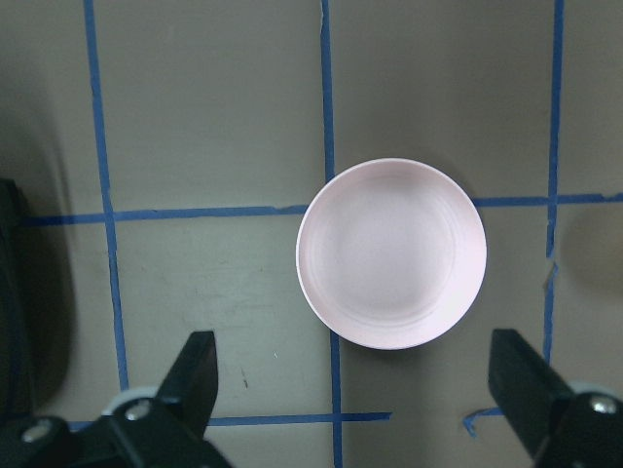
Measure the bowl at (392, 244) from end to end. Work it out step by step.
Physical span: about 19.9 cm
Opposite edges: (391, 158), (391, 348)
Span in the image = 348 - 158 = 190 px
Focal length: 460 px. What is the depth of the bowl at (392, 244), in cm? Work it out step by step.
Distance = focal length * physical span / span in the image = 460 * 19.9 / 190 = 48.2 cm
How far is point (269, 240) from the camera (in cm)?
49.6
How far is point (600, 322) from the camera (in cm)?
50.9
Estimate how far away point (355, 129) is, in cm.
48.3
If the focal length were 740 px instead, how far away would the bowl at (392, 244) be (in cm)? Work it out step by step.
Distance = focal length * physical span / span in the image = 740 * 19.9 / 190 = 77.5 cm
